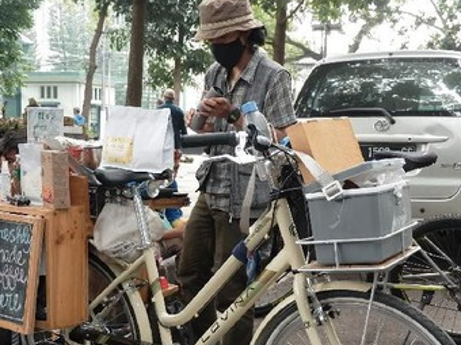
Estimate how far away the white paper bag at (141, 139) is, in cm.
246.9
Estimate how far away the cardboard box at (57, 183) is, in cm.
244.5
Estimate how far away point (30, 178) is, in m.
2.549
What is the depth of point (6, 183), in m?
2.711
